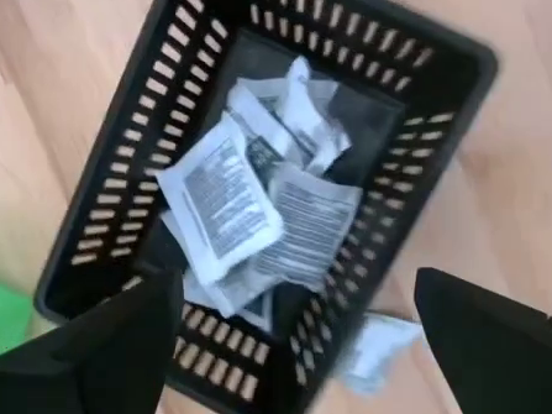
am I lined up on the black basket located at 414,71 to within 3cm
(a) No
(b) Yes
a

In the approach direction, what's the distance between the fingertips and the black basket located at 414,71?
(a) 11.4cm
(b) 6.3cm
b

